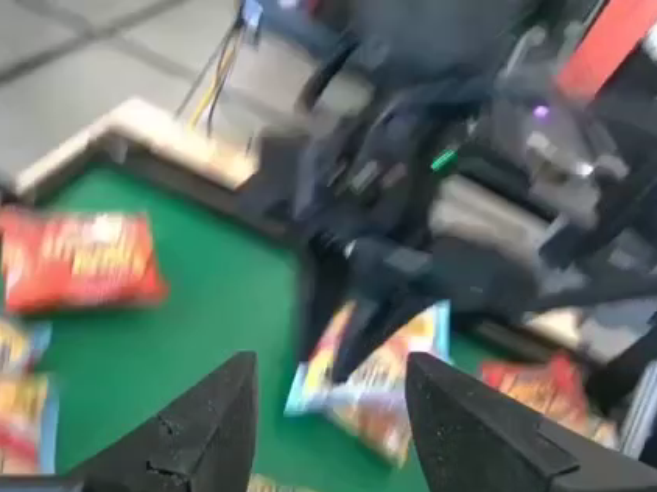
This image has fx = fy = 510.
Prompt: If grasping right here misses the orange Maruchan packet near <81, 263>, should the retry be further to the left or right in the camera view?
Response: left

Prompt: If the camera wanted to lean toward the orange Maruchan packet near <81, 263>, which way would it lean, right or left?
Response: left

